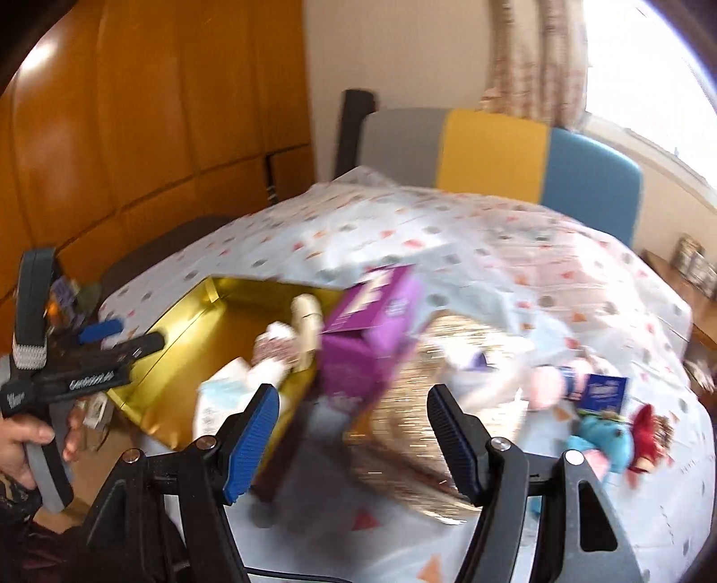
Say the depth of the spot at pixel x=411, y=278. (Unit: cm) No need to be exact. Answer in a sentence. The camera is 25 cm from the spot at pixel x=411, y=278.
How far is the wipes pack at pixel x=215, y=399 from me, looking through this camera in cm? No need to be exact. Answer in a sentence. The camera is 23 cm from the wipes pack at pixel x=215, y=399.
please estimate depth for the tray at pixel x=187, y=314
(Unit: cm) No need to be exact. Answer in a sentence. Its depth is about 40 cm.
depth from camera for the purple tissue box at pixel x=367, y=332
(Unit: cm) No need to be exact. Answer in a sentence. It's 19 cm away.
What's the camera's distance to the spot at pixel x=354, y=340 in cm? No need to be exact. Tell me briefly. Looks like 21 cm.
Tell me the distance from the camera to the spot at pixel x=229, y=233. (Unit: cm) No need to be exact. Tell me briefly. Depth: 73 cm.
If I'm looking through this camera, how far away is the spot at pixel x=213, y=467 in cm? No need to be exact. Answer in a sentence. I'd estimate 7 cm.
